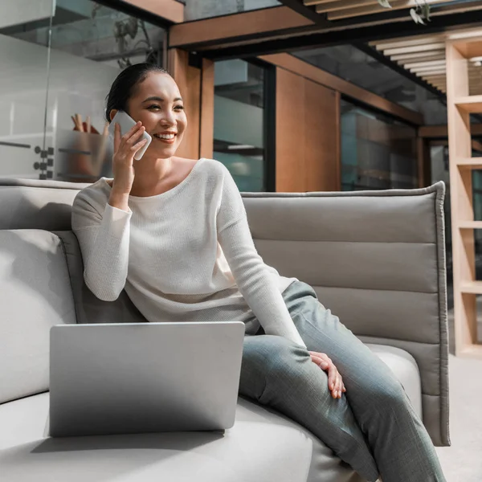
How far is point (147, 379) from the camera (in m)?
0.874
